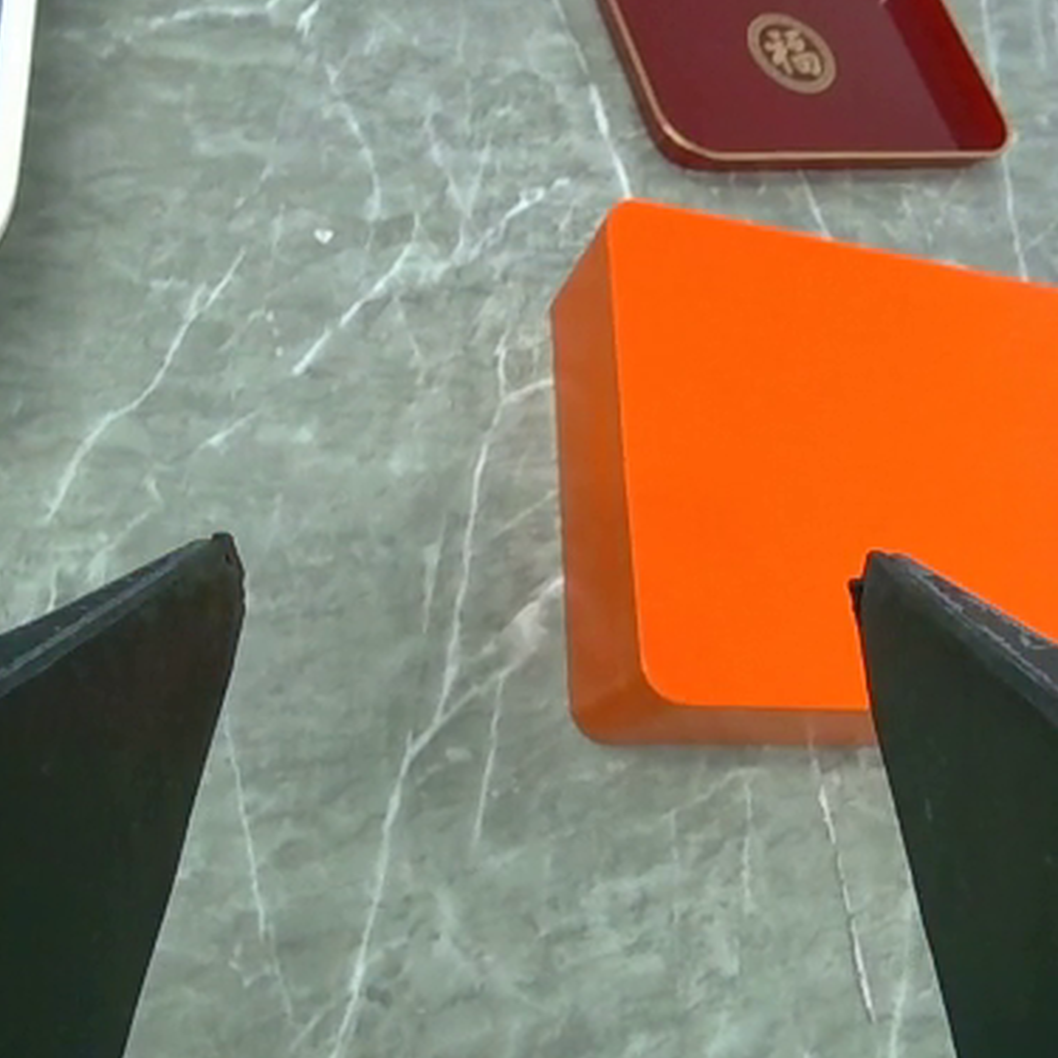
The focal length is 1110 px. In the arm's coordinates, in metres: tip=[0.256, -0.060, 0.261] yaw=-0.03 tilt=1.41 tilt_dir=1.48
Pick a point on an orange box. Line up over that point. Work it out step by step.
Orange box: at (785, 404)
Going straight down, the gripper lands at: (284, 852)
Error right in the image: about 0.152 m
Error up in the image: about 0.162 m
Image right, in the arm's axes = (cos(yaw), sin(yaw)) = (cos(-0.03), sin(-0.03)) = (1.000, -0.030)
Image up, in the arm's axes = (-sin(yaw), cos(yaw)) = (0.030, 1.000)
Move = error right * image right + error up * image up = 0.152 * (1.000, -0.030) + 0.162 * (0.030, 1.000) = (0.157, 0.157) m
Goal = tip + move = (0.256, -0.060) + (0.157, 0.157) = (0.413, 0.097) m
Distance to move = sqrt(0.157^2 + 0.157^2) = 0.222 m
Lined up before the move (within 0.02 m)? 0.222 >= 0.02, so no
